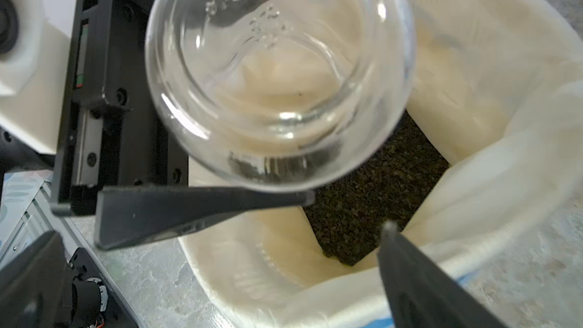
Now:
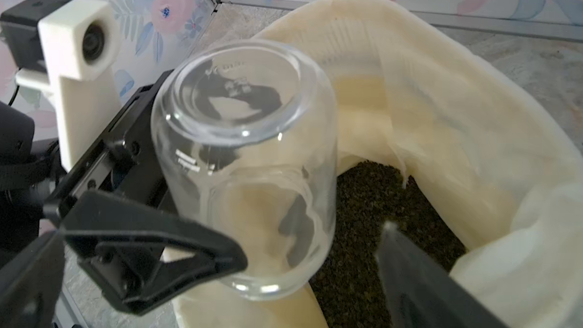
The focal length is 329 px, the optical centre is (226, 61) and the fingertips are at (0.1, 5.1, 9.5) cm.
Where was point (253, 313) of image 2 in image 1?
[248, 224]
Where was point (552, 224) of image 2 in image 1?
[550, 123]
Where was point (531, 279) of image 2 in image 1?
[519, 180]
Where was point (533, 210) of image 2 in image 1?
[529, 114]
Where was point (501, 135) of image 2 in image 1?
[503, 45]
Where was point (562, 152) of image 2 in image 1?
[572, 50]
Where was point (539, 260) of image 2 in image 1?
[529, 161]
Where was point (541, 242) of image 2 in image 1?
[534, 143]
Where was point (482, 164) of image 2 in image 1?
[477, 79]
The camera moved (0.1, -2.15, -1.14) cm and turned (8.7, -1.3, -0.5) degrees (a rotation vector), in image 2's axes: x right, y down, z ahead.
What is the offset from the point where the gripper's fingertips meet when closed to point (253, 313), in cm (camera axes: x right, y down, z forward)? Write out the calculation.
Match in image 1: (248, 224)
Lens distortion: small, but non-square pixels can throw off triangulation
Estimated depth ≈ 27.1 cm
Right of the camera ≈ 2.3 cm
Down from the camera ≈ 19.4 cm
Offset = (right, down, depth) - fingertips = (2.3, 19.4, 27.1) - (0.1, 5.1, 9.5) = (2.2, 14.3, 17.6) cm
Is that point where the fingertips would close? no
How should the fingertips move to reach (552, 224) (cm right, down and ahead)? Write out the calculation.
Match in image 1: (550, 123)
Lens distortion: small, but non-square pixels can throw off triangulation
Estimated depth ≈ 15.8 cm
Right of the camera ≈ 15.8 cm
Down from the camera ≈ 7.3 cm
Offset = (right, down, depth) - fingertips = (15.8, 7.3, 15.8) - (0.1, 5.1, 9.5) = (15.7, 2.2, 6.3) cm
Is that point where the fingertips would close? no
